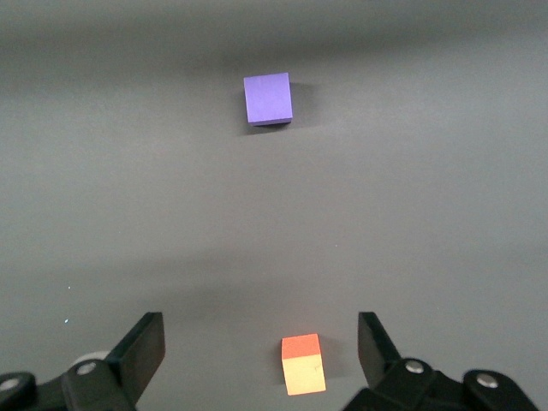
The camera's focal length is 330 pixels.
I need to know: is the spot at x=403, y=212 nearer the camera than the purple block near x=268, y=98 is?
=> No
depth from camera for the spot at x=205, y=298
=> 55.7 centimetres
Give the 3D distance separating the purple block near x=268, y=98 and the spot at x=123, y=278.
=> 37.9 centimetres
how far apart the orange block near x=303, y=363 and the spot at x=292, y=26
=> 51.3 centimetres
